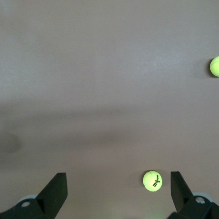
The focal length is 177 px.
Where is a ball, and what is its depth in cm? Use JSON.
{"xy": [152, 180], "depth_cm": 60.3}
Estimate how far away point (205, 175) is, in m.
0.66
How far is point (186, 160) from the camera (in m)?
0.65
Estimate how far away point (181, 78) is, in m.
0.60
